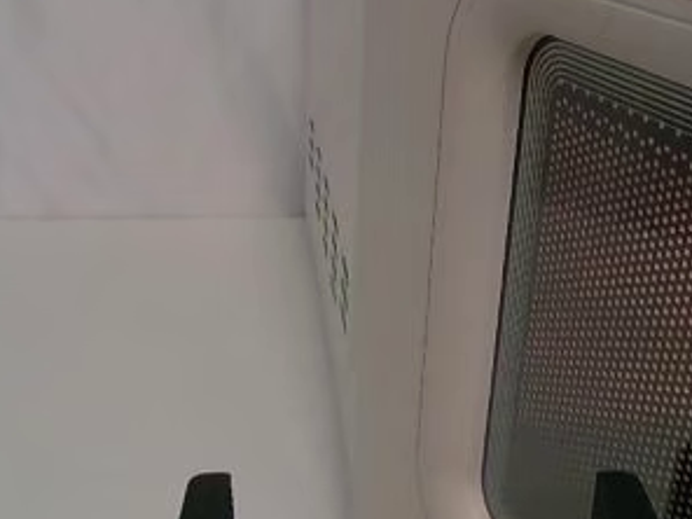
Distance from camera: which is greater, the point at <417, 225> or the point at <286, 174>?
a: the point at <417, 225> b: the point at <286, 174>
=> b
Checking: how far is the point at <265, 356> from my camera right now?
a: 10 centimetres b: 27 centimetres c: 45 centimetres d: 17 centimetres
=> c
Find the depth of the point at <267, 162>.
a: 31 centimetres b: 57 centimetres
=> b
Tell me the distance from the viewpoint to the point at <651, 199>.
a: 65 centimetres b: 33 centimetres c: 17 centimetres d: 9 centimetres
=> c
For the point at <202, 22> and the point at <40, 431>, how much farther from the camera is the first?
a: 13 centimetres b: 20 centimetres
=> a
